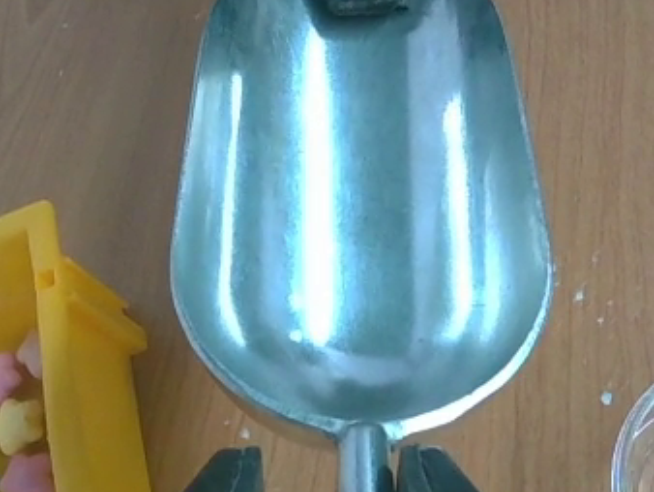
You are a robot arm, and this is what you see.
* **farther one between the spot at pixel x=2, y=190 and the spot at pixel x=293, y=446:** the spot at pixel x=2, y=190
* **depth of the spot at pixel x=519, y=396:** 0.290 m
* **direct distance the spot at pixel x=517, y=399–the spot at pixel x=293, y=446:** 0.089 m
